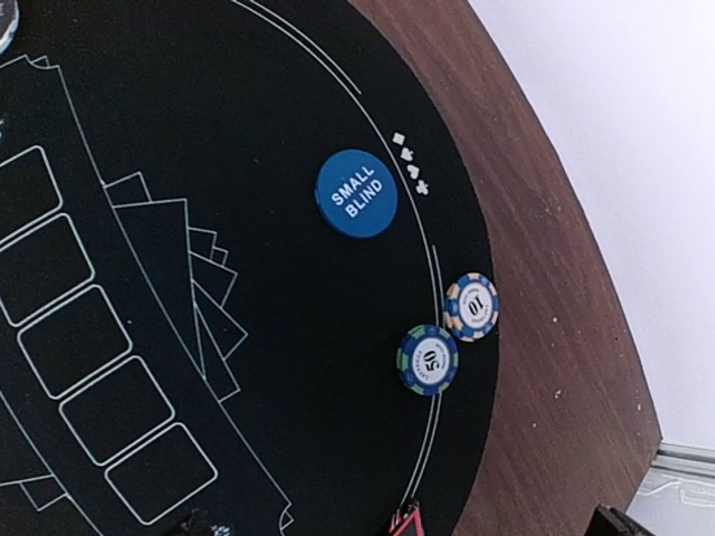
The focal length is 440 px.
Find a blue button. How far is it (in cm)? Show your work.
Pixel: (357, 195)
Opposite edges: (325, 163), (387, 225)
Apparent span = sqrt((387 - 325)^2 + (225 - 163)^2) = 88 px
Actual span: about 4.7 cm
Distance = focal length * actual span / apparent span = 440 * 4.7 / 88 = 23.5 cm
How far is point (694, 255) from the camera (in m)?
0.318
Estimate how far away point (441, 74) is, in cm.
27.3
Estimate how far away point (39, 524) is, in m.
0.135
